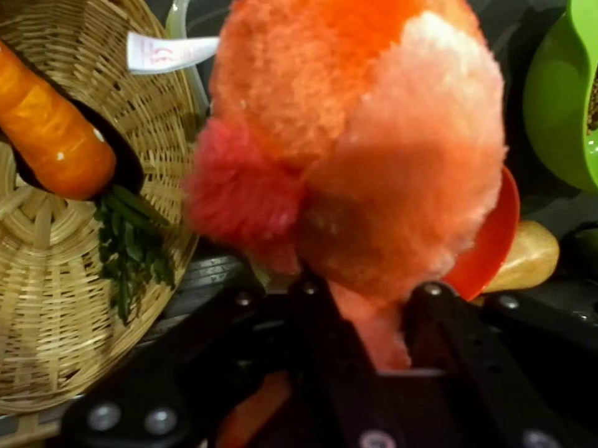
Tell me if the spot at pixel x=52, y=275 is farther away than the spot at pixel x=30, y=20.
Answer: yes
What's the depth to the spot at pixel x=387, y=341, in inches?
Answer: 5.2
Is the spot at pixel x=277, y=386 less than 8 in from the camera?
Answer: yes
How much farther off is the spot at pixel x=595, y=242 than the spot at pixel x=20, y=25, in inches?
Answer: 11.6
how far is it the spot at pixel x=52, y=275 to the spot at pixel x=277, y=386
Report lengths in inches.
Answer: 8.9
